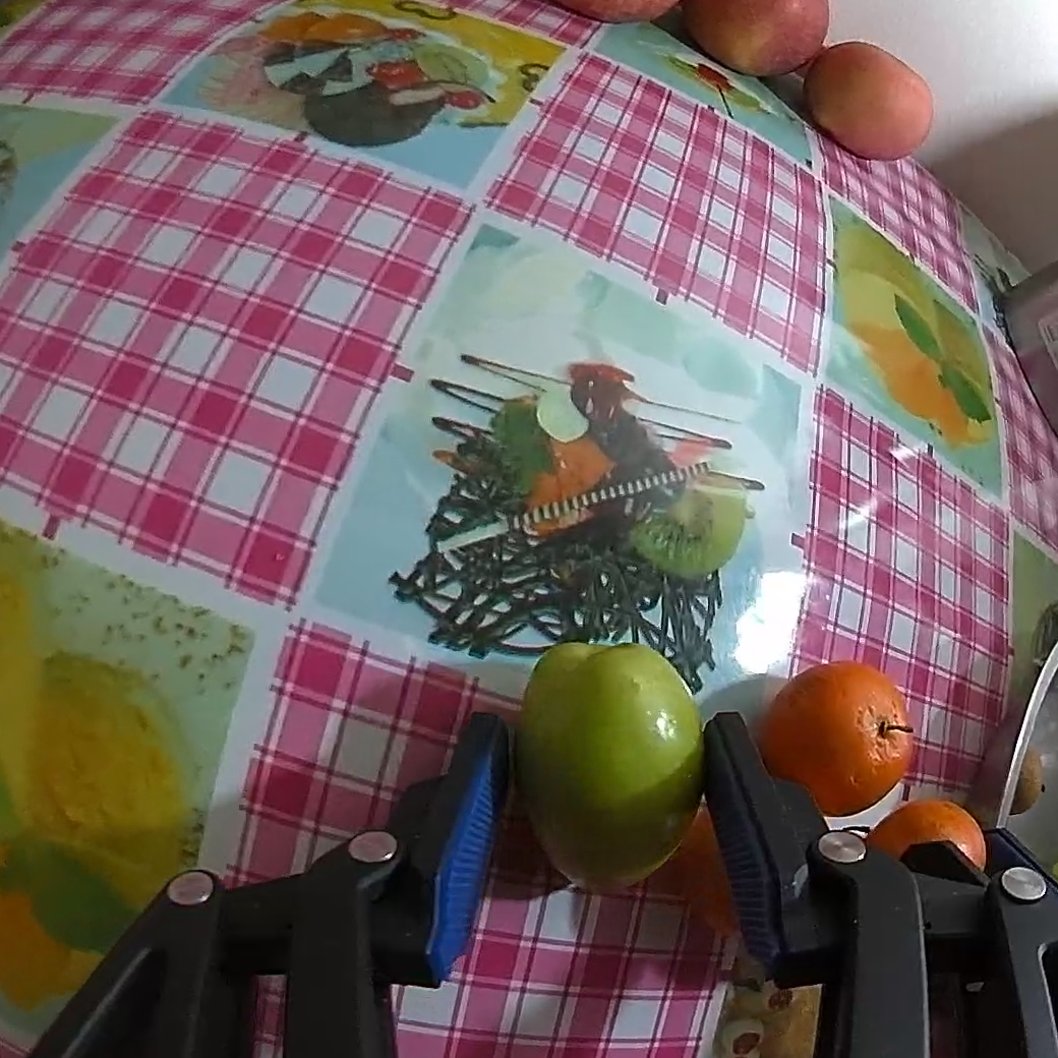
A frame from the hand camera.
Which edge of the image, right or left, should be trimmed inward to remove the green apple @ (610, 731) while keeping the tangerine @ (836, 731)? left
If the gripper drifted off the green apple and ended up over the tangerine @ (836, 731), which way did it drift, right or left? right
